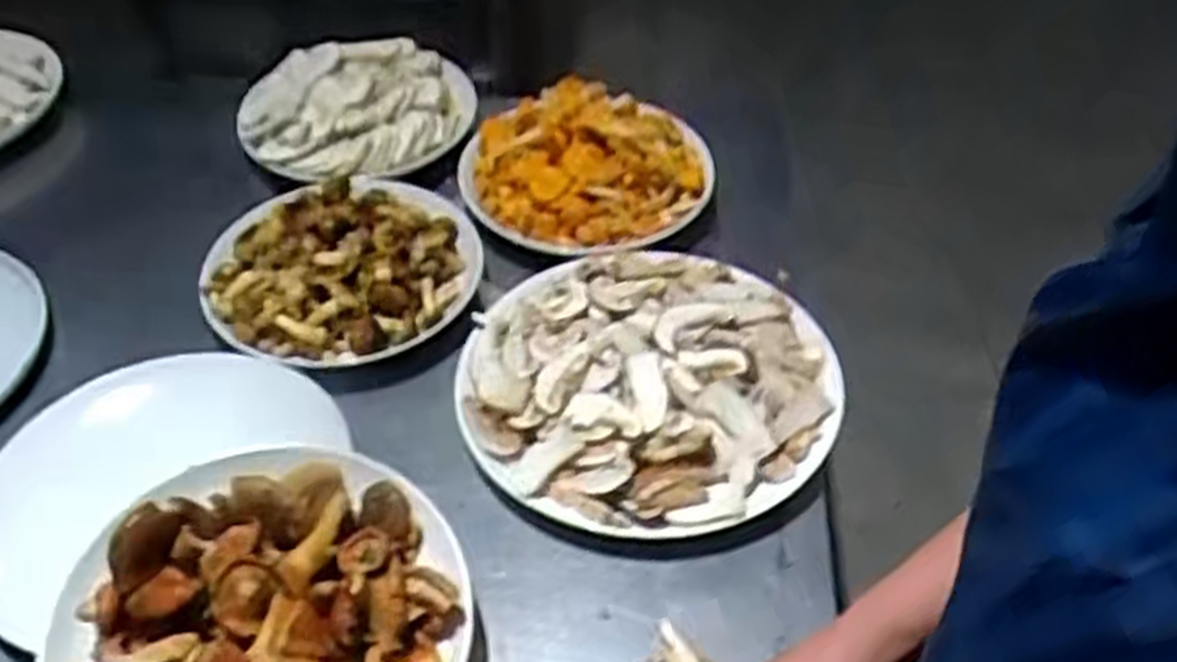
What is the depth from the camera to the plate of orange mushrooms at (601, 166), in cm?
100.0
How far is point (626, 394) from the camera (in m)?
0.786
